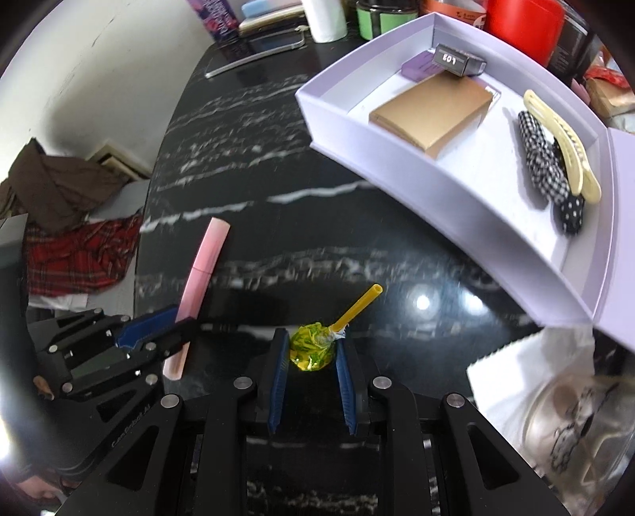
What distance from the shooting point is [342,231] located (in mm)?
159

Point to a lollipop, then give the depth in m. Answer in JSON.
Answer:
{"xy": [312, 347], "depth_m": 0.108}

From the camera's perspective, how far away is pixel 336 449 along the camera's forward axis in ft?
0.435

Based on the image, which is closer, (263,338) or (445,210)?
(445,210)

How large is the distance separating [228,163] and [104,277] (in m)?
0.628

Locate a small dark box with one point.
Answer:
(456, 59)

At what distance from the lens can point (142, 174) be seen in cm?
65.4

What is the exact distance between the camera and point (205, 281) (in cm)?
16.9

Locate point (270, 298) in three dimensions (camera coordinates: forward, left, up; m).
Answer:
(0.161, 0.028, -0.019)

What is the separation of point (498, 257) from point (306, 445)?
170mm

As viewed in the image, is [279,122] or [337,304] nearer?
[337,304]

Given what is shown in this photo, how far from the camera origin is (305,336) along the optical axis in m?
0.112

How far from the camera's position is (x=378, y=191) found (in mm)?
158

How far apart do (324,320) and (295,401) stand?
59 mm

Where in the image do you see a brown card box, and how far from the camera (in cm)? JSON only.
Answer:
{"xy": [432, 108], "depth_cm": 11.6}

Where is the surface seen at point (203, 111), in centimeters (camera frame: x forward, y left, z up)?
(22.2, 12.8, 18.7)

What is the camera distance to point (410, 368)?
13.3cm

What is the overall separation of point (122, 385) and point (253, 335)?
0.094 metres

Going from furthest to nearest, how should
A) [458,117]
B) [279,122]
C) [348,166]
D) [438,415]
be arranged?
[279,122]
[348,166]
[458,117]
[438,415]

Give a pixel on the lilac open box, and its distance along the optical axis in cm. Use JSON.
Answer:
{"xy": [397, 167], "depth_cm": 12.3}

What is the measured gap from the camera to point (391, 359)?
13.7 centimetres
